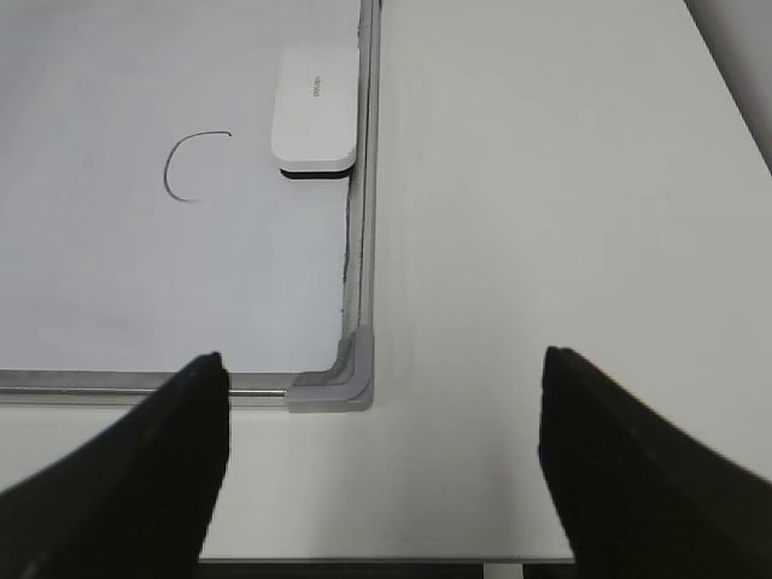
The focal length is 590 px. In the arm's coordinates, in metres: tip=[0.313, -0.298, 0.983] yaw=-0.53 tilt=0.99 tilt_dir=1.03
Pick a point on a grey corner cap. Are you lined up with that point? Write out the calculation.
Grey corner cap: pixel (341, 389)
Spot straight below the gripper: (371, 542)
Error right in the image: about -0.016 m
Error up in the image: about 0.075 m
Image right, in the arm's axes = (cos(yaw), sin(yaw)) = (cos(-0.53), sin(-0.53)) = (0.863, -0.506)
Image up, in the arm's axes = (-sin(yaw), cos(yaw)) = (0.506, 0.863)
Move = error right * image right + error up * image up = -0.016 * (0.863, -0.506) + 0.075 * (0.506, 0.863) = (0.024, 0.073) m
New position = tip + move = (0.313, -0.298) + (0.024, 0.073) = (0.337, -0.225) m
Length of the move = sqrt(0.024^2 + 0.073^2) = 0.077 m
Lined up (within 0.02 m)? 0.077 >= 0.02, so no
